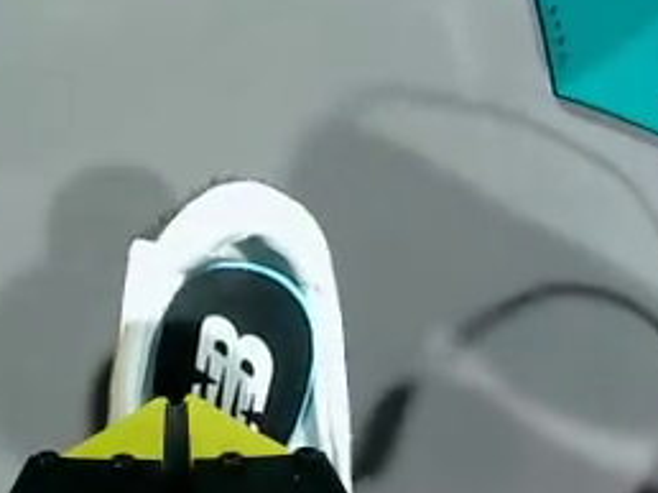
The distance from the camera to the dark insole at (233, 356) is 194mm.
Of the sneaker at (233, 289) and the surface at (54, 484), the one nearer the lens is the surface at (54, 484).
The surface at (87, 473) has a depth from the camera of 74mm.
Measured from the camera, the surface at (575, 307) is 338mm away.
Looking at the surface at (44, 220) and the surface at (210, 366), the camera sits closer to the surface at (210, 366).
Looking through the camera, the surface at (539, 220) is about 338mm away.
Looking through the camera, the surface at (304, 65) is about 305mm away.
